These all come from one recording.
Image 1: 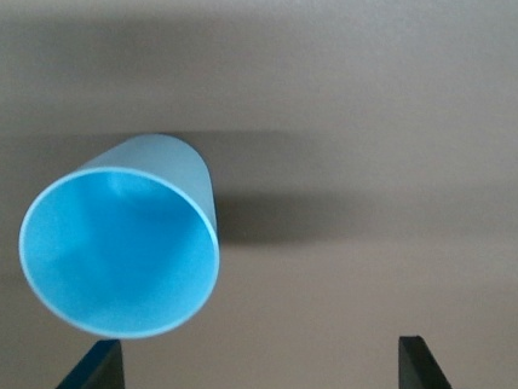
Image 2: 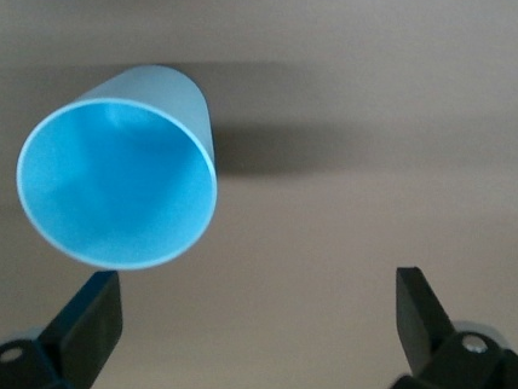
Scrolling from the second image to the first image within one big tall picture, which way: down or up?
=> up
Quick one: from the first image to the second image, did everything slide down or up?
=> up
